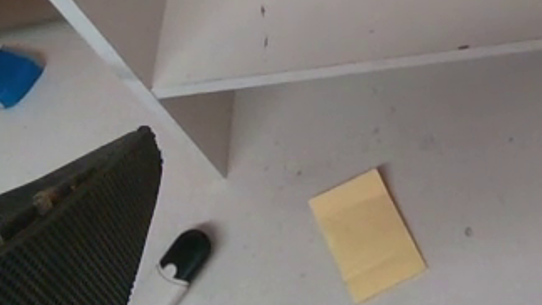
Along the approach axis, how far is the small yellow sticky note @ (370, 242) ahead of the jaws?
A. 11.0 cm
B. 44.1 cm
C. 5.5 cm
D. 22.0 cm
A.
